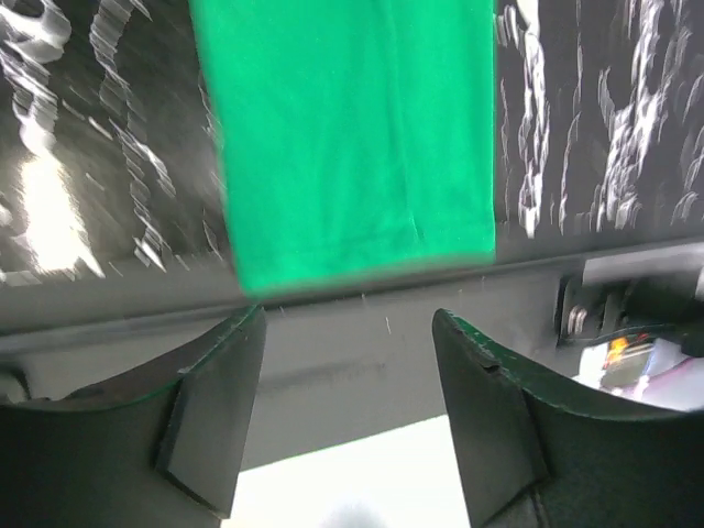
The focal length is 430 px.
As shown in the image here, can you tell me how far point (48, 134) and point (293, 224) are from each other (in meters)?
0.144

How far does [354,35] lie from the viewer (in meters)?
0.276

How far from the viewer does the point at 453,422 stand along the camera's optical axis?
0.125 m

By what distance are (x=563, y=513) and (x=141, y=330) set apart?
26.0 cm

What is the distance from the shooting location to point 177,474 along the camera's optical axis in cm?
8.1

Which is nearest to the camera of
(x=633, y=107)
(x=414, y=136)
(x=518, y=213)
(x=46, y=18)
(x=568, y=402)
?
(x=568, y=402)

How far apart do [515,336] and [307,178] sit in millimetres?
237

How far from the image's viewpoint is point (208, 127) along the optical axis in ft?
0.846

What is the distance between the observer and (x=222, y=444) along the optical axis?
10.8 centimetres

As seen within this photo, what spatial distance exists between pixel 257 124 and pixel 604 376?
16.70 inches

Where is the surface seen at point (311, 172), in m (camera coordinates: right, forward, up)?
(-0.028, 0.285, 0.064)

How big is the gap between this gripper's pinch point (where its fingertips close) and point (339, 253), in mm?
159

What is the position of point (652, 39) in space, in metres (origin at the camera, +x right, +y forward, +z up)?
(0.268, 0.381, 0.206)

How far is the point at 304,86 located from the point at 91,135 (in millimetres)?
127

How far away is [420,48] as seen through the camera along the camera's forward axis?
29.5 cm

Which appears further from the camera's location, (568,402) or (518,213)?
(518,213)

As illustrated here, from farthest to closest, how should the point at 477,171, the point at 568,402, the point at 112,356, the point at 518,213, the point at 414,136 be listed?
1. the point at 518,213
2. the point at 477,171
3. the point at 414,136
4. the point at 112,356
5. the point at 568,402

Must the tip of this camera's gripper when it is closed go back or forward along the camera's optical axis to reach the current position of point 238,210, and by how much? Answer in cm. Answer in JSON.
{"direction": "forward", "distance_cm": 12.5}

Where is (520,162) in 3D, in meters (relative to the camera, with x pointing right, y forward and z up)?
(0.138, 0.353, 0.087)

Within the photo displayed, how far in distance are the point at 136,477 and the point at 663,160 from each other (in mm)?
510

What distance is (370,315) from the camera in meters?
0.325

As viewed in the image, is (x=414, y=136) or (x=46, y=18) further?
(x=414, y=136)

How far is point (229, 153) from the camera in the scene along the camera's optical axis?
26.5 centimetres

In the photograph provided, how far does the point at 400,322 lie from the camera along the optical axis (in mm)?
337

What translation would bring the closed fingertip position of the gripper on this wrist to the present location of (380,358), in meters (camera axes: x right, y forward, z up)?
(0.023, 0.186, -0.051)

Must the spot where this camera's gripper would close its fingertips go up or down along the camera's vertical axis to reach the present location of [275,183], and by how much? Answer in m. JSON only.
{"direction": "up", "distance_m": 0.074}

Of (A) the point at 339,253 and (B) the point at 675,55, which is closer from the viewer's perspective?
(A) the point at 339,253
